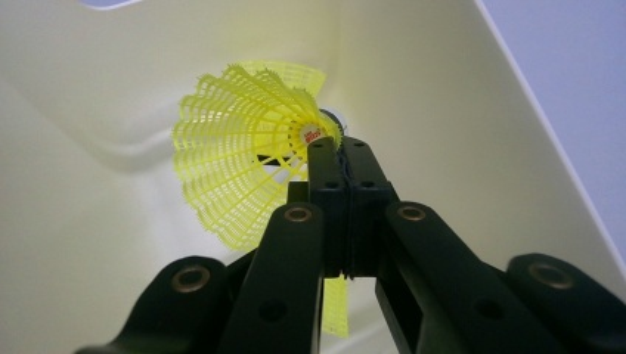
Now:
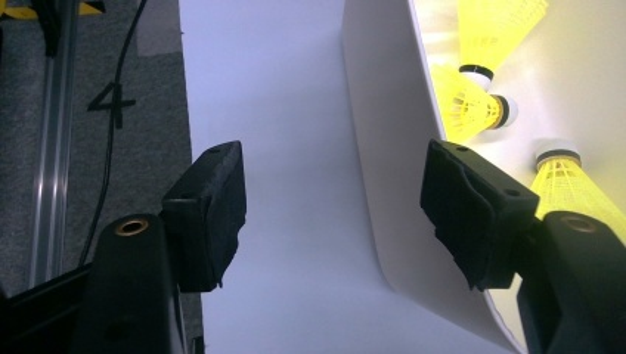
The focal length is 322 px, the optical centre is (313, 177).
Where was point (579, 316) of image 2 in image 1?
on the gripper
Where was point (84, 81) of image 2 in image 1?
out of view
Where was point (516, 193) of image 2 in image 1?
on the gripper
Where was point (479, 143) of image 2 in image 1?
hidden
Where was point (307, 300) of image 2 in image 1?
out of view
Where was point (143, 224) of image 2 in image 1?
on the gripper
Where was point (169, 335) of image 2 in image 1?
on the gripper
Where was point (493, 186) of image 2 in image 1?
on the gripper
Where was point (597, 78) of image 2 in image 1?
[392, 144]
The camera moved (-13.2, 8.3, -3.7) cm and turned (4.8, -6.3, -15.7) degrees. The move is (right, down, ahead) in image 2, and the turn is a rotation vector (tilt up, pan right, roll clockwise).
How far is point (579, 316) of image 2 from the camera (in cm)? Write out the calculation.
Match in image 1: it moves with the camera, so can't triangulate
Estimated depth ~ 5.3 cm
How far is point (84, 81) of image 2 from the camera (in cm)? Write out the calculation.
Match in image 1: out of view, so can't triangulate
Estimated depth ~ 94.3 cm
